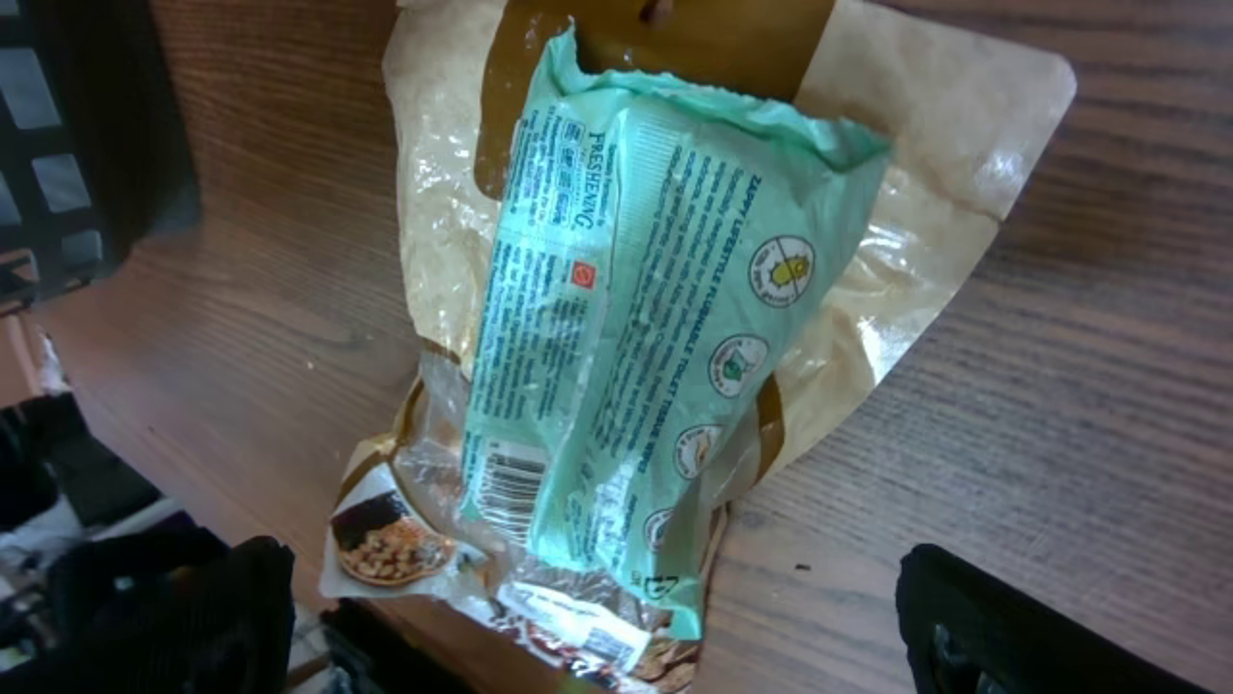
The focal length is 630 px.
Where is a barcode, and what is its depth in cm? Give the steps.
Position in the image: (511, 473)
Edge pixels: (481, 490), (535, 503)
Span in the image = sqrt((535 - 481)**2 + (503 - 490)**2) = 56 px
Physical span ~ 1.3 cm
Distance from the camera = focal length * physical span / span in the image = 630 * 1.3 / 56 = 14.6 cm
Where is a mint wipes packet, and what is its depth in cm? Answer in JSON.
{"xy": [690, 193], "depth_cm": 11.4}
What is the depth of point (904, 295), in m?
0.129
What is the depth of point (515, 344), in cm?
14.2
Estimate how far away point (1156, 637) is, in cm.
13.1
